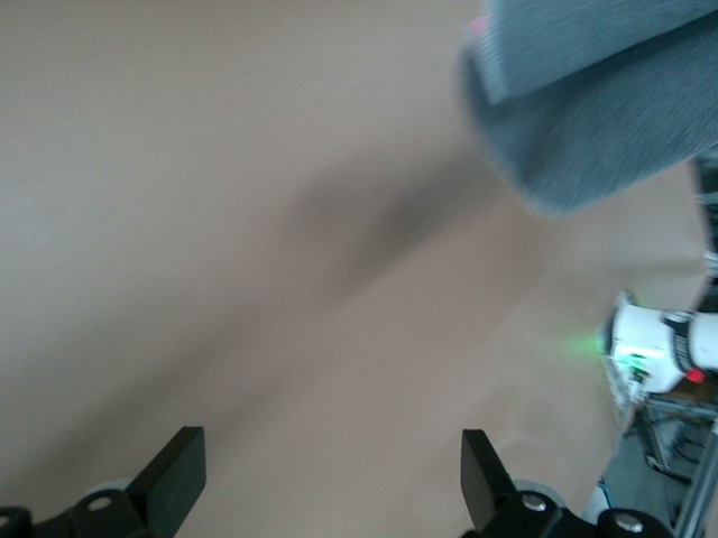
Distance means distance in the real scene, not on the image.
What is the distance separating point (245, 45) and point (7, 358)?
38.0cm

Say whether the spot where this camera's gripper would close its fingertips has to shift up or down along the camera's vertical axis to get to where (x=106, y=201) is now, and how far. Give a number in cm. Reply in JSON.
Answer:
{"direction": "up", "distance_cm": 12.9}

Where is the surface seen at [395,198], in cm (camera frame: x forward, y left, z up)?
(60.4, -4.6, 10.4)

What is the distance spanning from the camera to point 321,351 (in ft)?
1.730

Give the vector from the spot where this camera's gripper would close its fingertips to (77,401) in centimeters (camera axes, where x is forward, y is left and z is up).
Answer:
(21.4, 24.0, -5.0)

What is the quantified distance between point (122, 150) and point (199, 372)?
0.227 m

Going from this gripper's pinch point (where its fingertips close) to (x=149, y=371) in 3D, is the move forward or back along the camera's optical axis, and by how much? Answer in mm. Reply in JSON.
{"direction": "forward", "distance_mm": 249}

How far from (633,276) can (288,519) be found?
983 mm

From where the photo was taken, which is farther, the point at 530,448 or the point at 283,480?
the point at 530,448

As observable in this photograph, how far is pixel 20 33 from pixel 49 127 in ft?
0.252

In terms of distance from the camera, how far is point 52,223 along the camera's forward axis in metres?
0.370

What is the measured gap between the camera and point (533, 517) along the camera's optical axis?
0.323 ft

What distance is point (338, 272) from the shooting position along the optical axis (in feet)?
1.785

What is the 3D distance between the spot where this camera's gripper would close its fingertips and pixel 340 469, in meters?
0.418

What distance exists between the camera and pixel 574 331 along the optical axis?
0.888 metres

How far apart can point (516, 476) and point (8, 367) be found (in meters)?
0.748

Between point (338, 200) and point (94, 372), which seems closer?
point (94, 372)

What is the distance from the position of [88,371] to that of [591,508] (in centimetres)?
100.0

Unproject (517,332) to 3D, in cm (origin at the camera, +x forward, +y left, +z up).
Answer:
(77.0, -27.5, -10.4)

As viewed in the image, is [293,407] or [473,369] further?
[473,369]

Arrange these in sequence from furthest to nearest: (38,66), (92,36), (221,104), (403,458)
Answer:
(403,458), (221,104), (92,36), (38,66)

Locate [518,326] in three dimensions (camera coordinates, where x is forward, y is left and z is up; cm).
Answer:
(77.2, -27.8, -9.4)

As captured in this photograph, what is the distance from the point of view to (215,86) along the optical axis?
0.456 m

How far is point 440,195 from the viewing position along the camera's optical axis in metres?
0.657

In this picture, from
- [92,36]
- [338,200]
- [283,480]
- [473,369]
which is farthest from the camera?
[473,369]

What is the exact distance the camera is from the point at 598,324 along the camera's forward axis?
3.120ft

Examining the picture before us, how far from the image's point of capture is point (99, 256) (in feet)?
1.282
